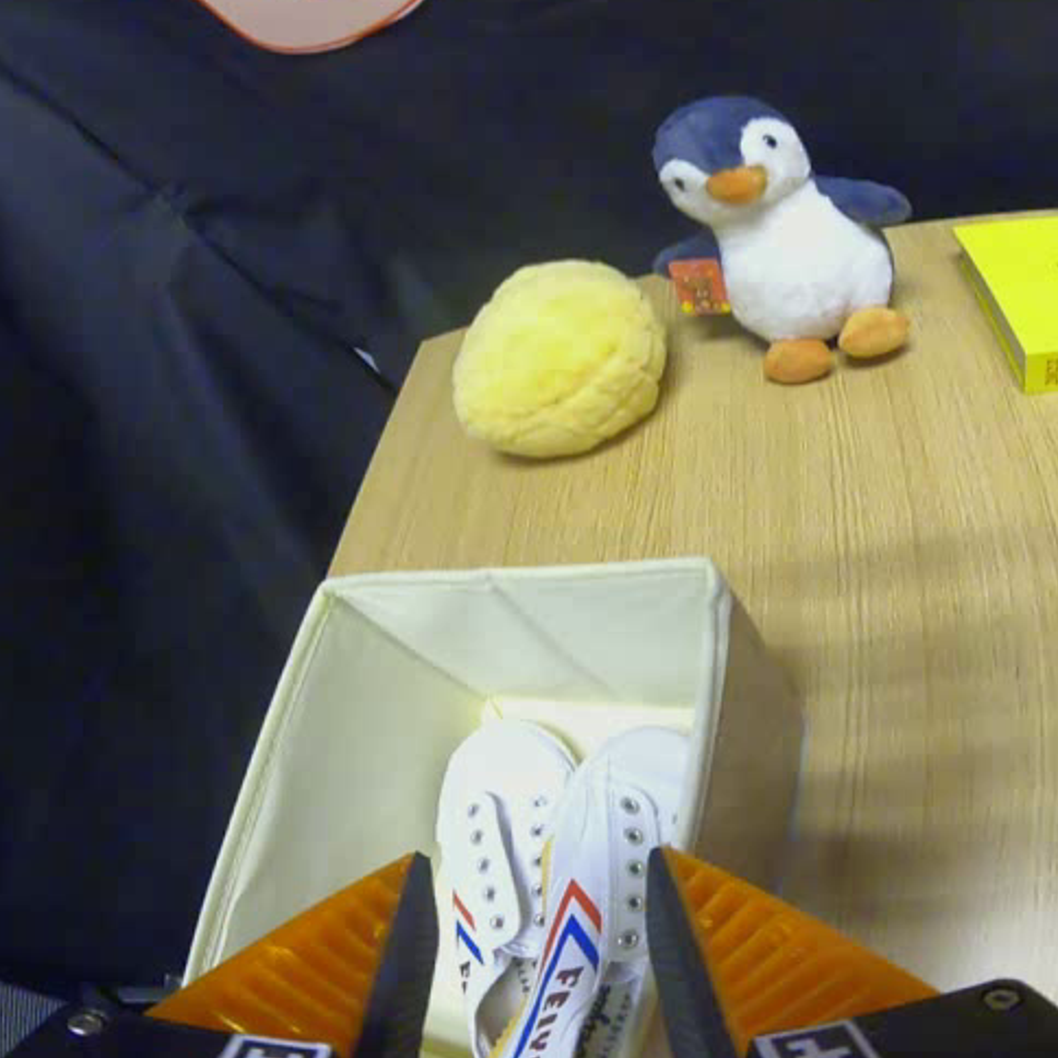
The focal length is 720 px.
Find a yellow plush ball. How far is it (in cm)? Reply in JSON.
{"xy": [565, 339], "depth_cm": 45.3}
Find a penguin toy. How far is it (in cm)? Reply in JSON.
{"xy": [798, 252], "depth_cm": 40.0}
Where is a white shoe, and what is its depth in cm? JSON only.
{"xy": [508, 770], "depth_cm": 35.7}
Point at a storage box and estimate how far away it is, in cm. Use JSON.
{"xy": [595, 650], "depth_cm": 32.0}
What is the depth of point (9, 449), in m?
0.69
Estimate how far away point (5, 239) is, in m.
0.63
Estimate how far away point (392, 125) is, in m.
0.65
